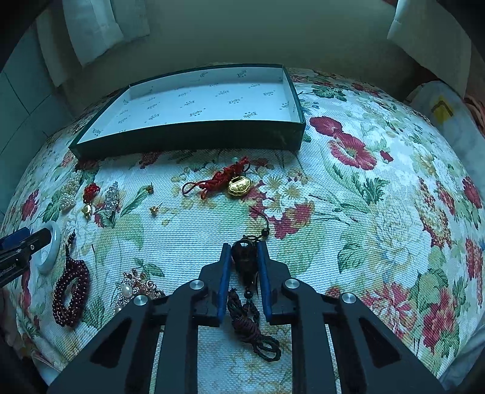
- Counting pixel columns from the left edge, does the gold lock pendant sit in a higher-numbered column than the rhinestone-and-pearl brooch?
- Yes
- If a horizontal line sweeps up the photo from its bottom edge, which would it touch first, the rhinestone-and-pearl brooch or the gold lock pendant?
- The rhinestone-and-pearl brooch
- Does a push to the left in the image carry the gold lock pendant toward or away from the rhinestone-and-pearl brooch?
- Toward
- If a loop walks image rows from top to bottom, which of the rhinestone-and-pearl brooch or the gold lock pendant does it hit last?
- The rhinestone-and-pearl brooch
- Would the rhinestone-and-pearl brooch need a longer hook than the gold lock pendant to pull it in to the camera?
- No
